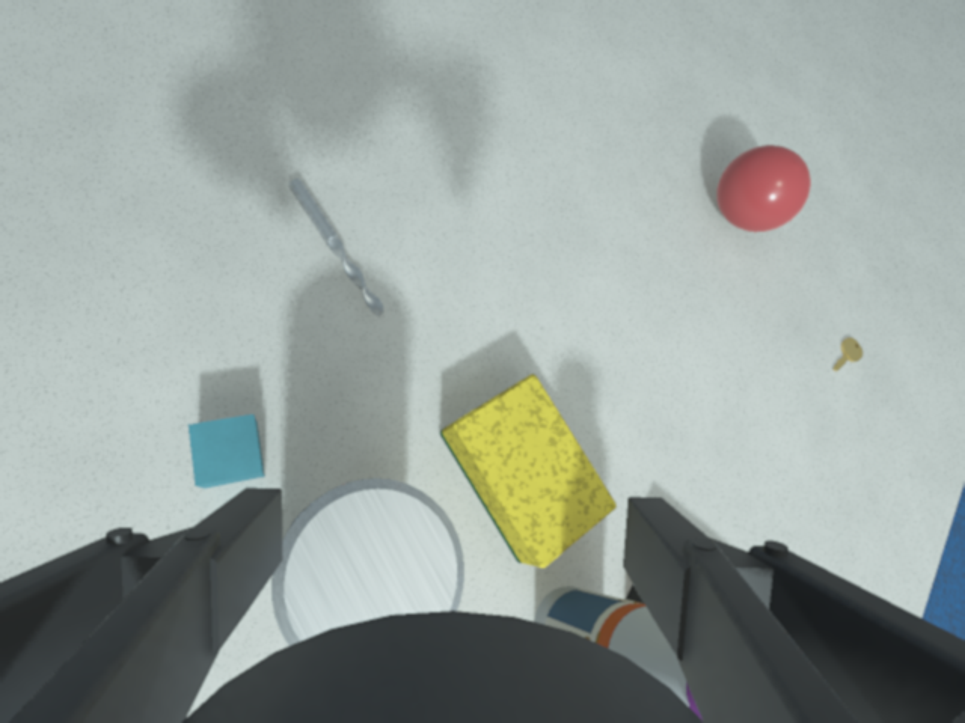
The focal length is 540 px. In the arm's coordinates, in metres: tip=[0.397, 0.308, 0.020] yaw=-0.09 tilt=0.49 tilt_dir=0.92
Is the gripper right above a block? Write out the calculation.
Block: at (225, 451)
Spot straight below the gripper: (415, 525)
Gap right in the picture ~ -0.076 m
Gap up in the picture ~ 0.032 m
Picture right, in the arm's axes = (cos(yaw), sin(yaw)) = (cos(-0.09), sin(-0.09)) = (0.996, -0.090)
Picture up, in the arm's axes = (-sin(yaw), cos(yaw)) = (0.090, 0.996)
Move = gap right * picture right + gap up * picture up = -0.076 * (0.996, -0.090) + 0.032 * (0.090, 0.996) = (-0.073, 0.039) m
Target = tip + move = (0.397, 0.308) + (-0.073, 0.039) = (0.324, 0.347) m
Distance to move = sqrt((-0.073)**2 + 0.039**2) = 0.083 m
Lined up (within 0.02 m)? 0.083 >= 0.02, so no
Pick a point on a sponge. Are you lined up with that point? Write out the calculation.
Sponge: at (528, 472)
Spot straight below the gripper: (415, 525)
Gap right in the picture ~ 0.081 m
Gap up in the picture ~ 0.028 m
Picture right, in the arm's axes = (cos(yaw), sin(yaw)) = (cos(-0.09), sin(-0.09)) = (0.996, -0.090)
Picture up, in the arm's axes = (-sin(yaw), cos(yaw)) = (0.090, 0.996)
Move = gap right * picture right + gap up * picture up = 0.081 * (0.996, -0.090) + 0.028 * (0.090, 0.996) = (0.083, 0.021) m
Target = tip + move = (0.397, 0.308) + (0.083, 0.021) = (0.480, 0.329) m
Distance to move = sqrt(0.083**2 + 0.021**2) = 0.086 m
Lined up (within 0.02 m)? 0.086 >= 0.02, so no
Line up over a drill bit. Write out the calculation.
Drill bit: at (333, 243)
Spot straight below the gripper: (415, 525)
Gap right in the picture ~ -0.036 m
Gap up in the picture ~ 0.164 m
Picture right, in the arm's axes = (cos(yaw), sin(yaw)) = (cos(-0.09), sin(-0.09)) = (0.996, -0.090)
Picture up, in the arm's axes = (-sin(yaw), cos(yaw)) = (0.090, 0.996)
Move = gap right * picture right + gap up * picture up = -0.036 * (0.996, -0.090) + 0.164 * (0.090, 0.996) = (-0.021, 0.167) m
Target = tip + move = (0.397, 0.308) + (-0.021, 0.167) = (0.376, 0.475) m
Distance to move = sqrt((-0.021)**2 + 0.167**2) = 0.168 m
Lined up already (within 0.02 m)? 0.168 >= 0.02, so no
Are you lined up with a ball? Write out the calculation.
Ball: at (763, 189)
Spot straight below the gripper: (415, 525)
Gap right in the picture ~ 0.265 m
Gap up in the picture ~ 0.244 m
Picture right, in the arm's axes = (cos(yaw), sin(yaw)) = (cos(-0.09), sin(-0.09)) = (0.996, -0.090)
Picture up, in the arm's axes = (-sin(yaw), cos(yaw)) = (0.090, 0.996)
Move = gap right * picture right + gap up * picture up = 0.265 * (0.996, -0.090) + 0.244 * (0.090, 0.996) = (0.286, 0.219) m
Target = tip + move = (0.397, 0.308) + (0.286, 0.219) = (0.683, 0.527) m
Distance to move = sqrt(0.286**2 + 0.219**2) = 0.360 m
Lined up (within 0.02 m)? 0.360 >= 0.02, so no
